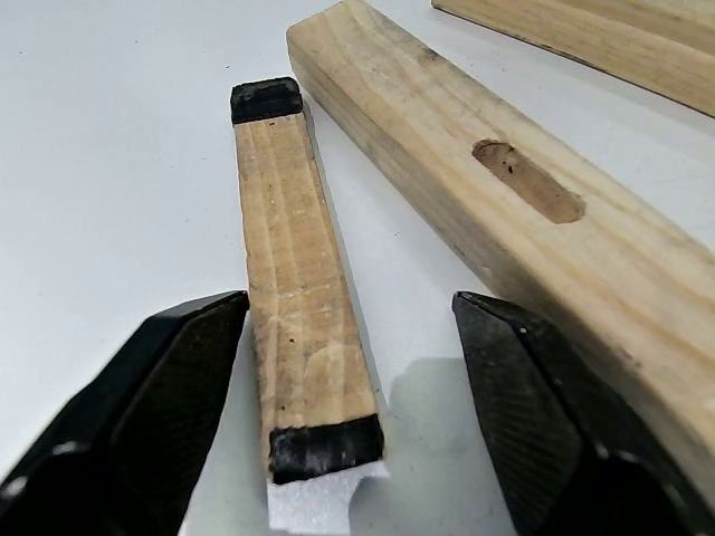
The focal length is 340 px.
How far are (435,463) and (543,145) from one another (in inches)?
3.58

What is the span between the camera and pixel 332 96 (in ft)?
0.431

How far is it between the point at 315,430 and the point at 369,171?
9.3cm

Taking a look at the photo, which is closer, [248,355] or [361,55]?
[248,355]

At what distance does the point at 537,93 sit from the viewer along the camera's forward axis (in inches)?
5.46

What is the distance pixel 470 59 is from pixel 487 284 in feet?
0.371

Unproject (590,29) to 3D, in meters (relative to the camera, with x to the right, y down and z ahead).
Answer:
(0.092, -0.101, 0.133)

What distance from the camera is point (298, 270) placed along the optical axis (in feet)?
0.316

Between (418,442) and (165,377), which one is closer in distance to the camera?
(165,377)

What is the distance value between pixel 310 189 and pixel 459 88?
6.1 centimetres

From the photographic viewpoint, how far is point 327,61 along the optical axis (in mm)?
127

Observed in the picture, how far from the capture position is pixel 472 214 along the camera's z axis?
91 millimetres

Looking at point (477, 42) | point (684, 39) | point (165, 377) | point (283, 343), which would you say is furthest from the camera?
point (477, 42)

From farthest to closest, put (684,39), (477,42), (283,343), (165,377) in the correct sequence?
(477,42) > (684,39) > (283,343) > (165,377)

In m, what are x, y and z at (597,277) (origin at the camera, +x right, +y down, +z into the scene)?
(0.055, -0.002, 0.078)

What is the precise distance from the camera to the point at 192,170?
0.133m

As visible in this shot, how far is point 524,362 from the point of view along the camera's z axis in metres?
0.062

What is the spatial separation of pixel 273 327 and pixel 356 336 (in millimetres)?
22

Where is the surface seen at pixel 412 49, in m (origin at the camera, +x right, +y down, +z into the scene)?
(0.020, -0.087, 0.125)

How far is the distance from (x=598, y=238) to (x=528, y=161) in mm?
28

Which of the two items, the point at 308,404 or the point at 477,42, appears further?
the point at 477,42

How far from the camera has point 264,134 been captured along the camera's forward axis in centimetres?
12.3

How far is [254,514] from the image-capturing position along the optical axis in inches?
3.14
